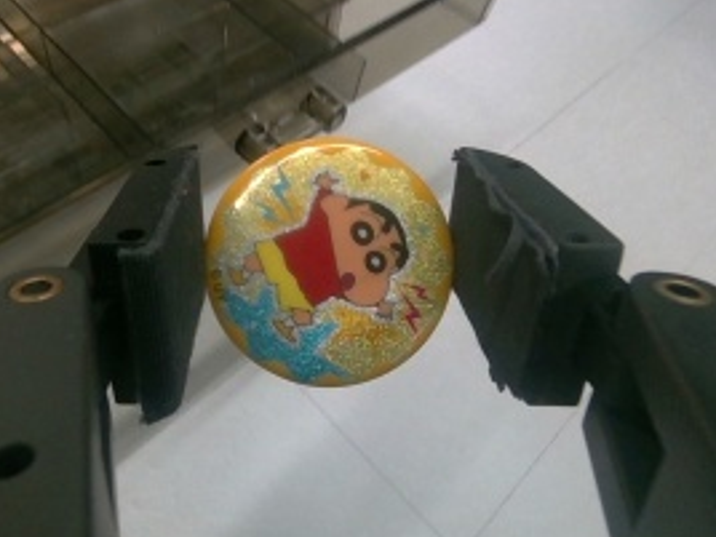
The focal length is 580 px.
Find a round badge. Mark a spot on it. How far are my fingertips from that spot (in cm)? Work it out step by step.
Where the fingertips would meet: pixel (314, 223), depth ≈ 10.8 cm
Round badge: pixel (329, 249), depth ≈ 9.2 cm
Ahead = object depth - fingertip depth = 9.2 - 10.8 = -1.6 cm
Right of the fingertips ≈ 0.2 cm
Down from the fingertips ≈ 0.5 cm
Distance = √(ahead² + right² + down²) = √((-1.6)² + 0.2² + 0.5²) = 1.7 cm
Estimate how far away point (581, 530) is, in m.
0.188
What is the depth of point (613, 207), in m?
0.269
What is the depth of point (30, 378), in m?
0.060
